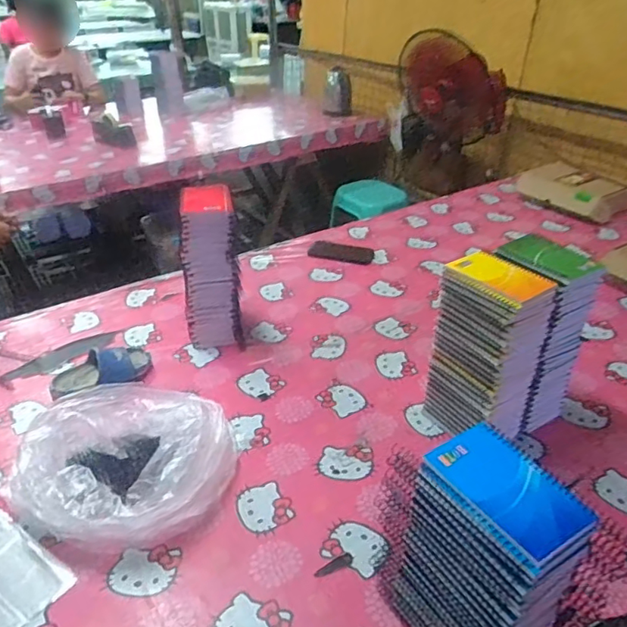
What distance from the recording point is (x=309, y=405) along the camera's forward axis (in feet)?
3.24

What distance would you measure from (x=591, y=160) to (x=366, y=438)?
79.00 inches

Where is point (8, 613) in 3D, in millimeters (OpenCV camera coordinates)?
(-370, 365, 669)

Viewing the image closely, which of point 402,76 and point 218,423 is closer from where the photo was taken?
point 218,423

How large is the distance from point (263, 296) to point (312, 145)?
5.207ft

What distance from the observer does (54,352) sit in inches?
45.16

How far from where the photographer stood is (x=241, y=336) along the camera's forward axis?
1.15 metres

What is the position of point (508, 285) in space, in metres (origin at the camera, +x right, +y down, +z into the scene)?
(0.294, -0.042, 0.831)

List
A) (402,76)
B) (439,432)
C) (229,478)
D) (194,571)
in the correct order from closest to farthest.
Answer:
(194,571) < (229,478) < (439,432) < (402,76)

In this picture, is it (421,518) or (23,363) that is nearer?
(421,518)

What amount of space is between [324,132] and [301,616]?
92.96 inches

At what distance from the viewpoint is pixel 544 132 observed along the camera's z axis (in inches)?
90.83

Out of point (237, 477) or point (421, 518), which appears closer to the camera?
point (421, 518)

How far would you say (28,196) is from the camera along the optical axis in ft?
6.58

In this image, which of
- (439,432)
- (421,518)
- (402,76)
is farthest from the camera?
(402,76)

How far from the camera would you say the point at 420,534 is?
566 millimetres

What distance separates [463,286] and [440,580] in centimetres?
39.7

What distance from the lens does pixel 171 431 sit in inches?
31.73

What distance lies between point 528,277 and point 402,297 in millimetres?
533

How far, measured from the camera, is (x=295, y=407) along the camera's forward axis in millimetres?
980

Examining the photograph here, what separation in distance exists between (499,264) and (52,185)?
1.76m

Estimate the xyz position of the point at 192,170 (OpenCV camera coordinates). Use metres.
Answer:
(-0.519, -0.617, 2.370)

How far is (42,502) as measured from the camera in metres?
0.71
